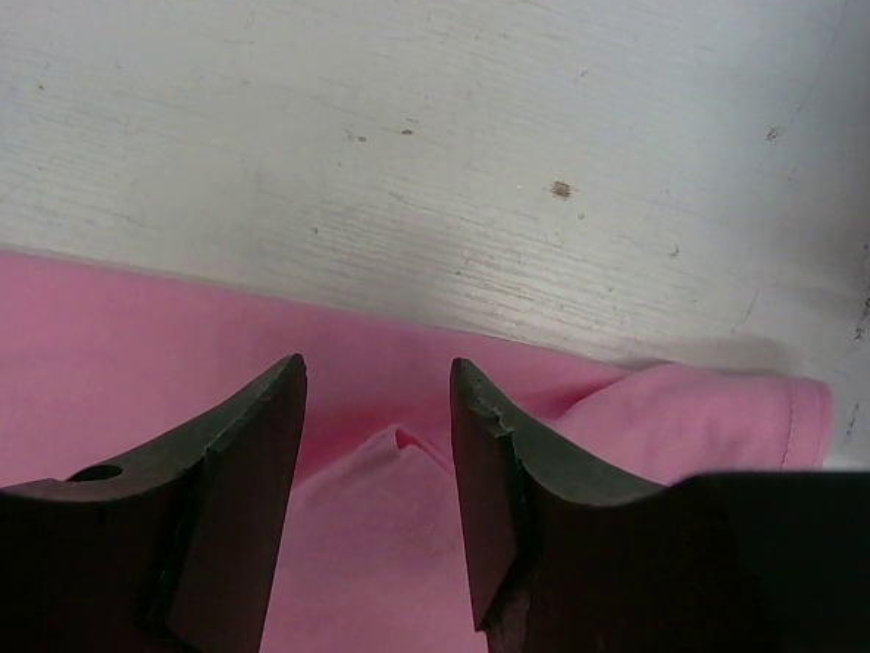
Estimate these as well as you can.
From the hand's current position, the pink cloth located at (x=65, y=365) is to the left.
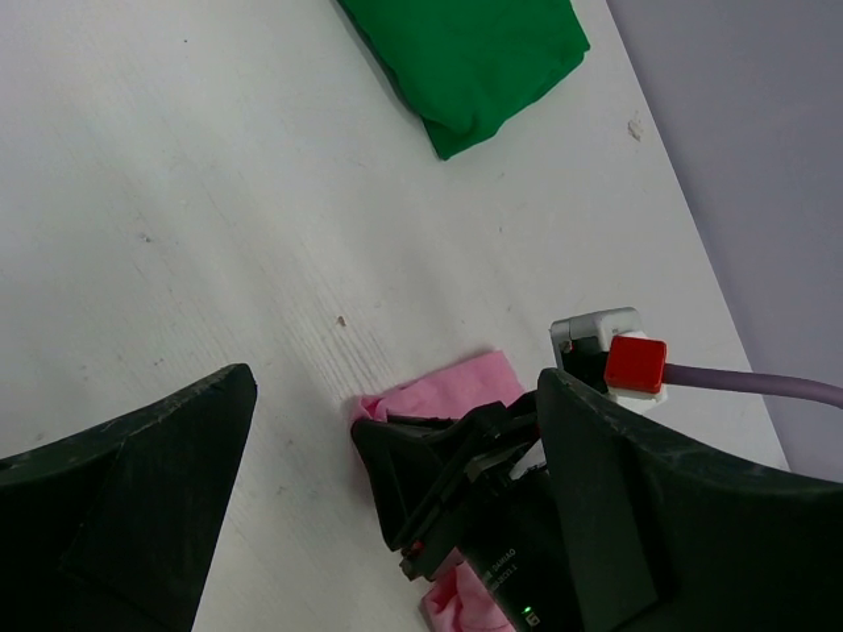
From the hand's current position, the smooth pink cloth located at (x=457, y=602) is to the right.
